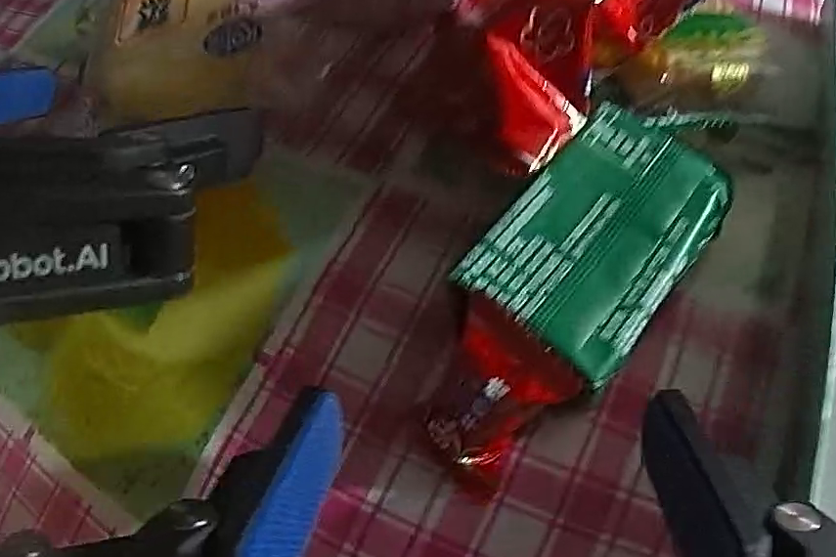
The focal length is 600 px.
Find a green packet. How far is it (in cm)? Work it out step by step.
Position in the image: (592, 248)
Edges: (532, 184), (670, 290)
Span in pixels = √((670 - 532)² + (290 - 184)²) = 174 px
Physical span ≈ 4.0 cm
Distance = focal length × physical span / span in pixels = 600 × 4.0 / 174 = 13.8 cm
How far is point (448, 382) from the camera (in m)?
0.128
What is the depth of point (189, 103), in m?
0.174
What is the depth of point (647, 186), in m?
0.142
